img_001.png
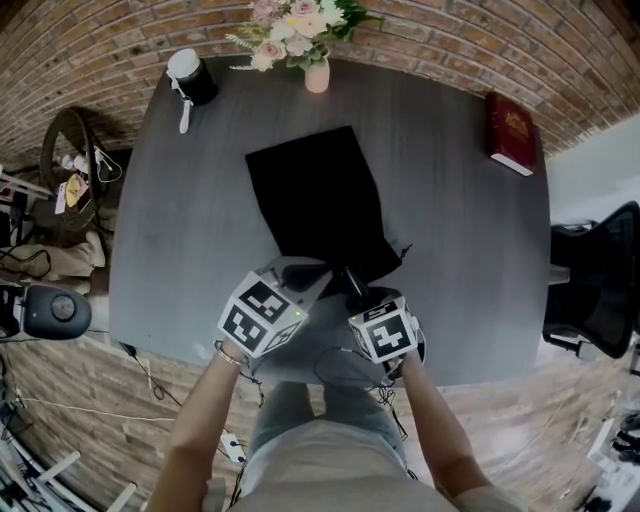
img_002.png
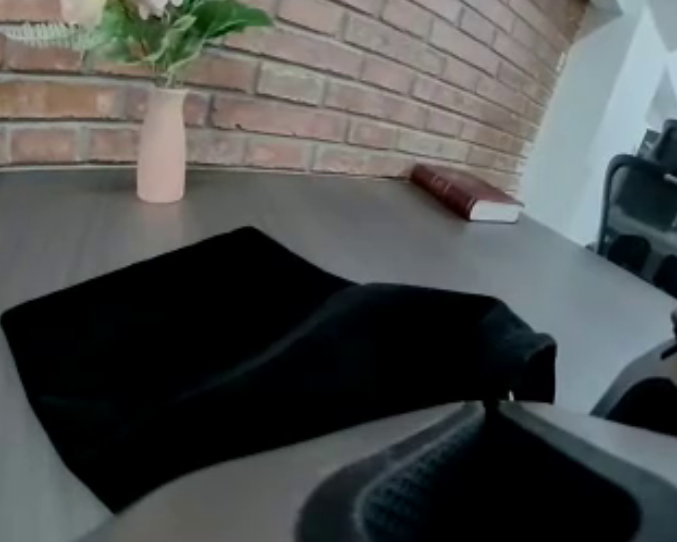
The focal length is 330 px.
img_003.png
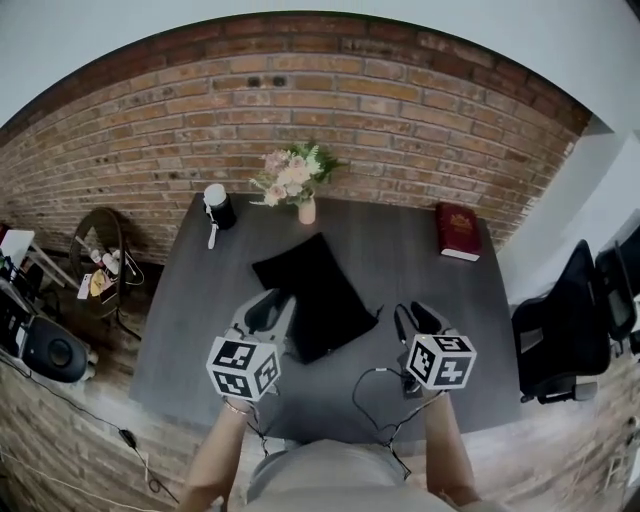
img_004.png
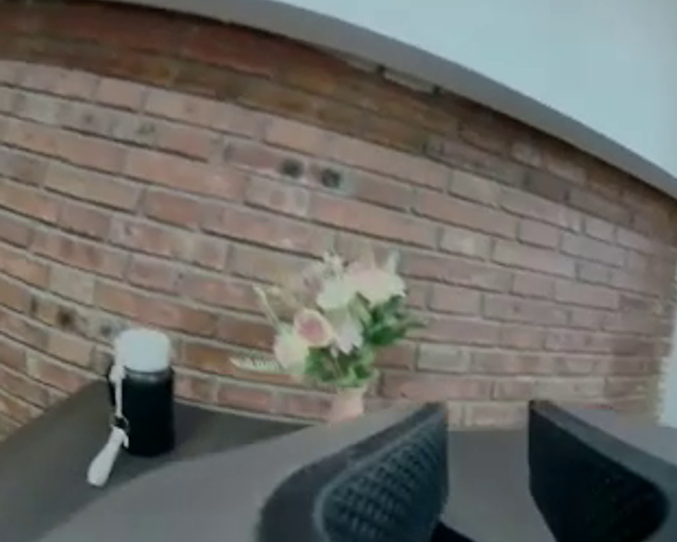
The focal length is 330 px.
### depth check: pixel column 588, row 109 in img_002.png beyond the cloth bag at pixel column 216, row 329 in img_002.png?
yes

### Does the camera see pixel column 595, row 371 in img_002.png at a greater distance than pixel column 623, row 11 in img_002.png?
no

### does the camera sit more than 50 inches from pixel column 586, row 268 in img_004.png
no

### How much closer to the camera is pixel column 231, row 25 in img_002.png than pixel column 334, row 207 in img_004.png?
10.3 inches

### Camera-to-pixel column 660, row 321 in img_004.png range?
25.4 inches

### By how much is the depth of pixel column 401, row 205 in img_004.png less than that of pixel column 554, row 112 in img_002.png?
6.5 inches

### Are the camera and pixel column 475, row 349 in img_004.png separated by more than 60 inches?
no

